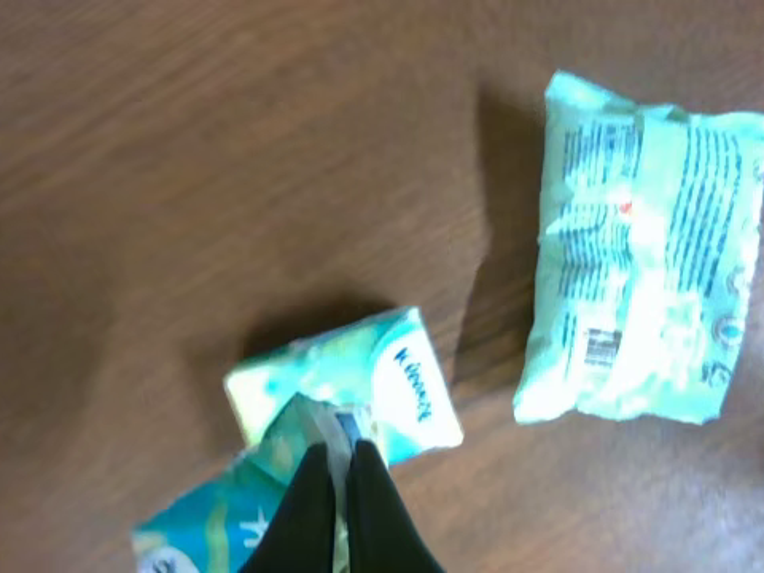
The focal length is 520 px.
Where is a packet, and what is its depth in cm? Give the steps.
Pixel: (654, 167)
Opposite edges: (614, 419), (669, 104)
Size in the image = √((669 - 614)² + (419 - 104)²) = 320 px
Physical size ≈ 11.7 cm
Depth = focal length · physical size / size in the image = 520 · 11.7 / 320 = 19.0 cm
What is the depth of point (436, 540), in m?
0.221
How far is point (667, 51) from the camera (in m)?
0.222
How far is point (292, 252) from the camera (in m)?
0.217
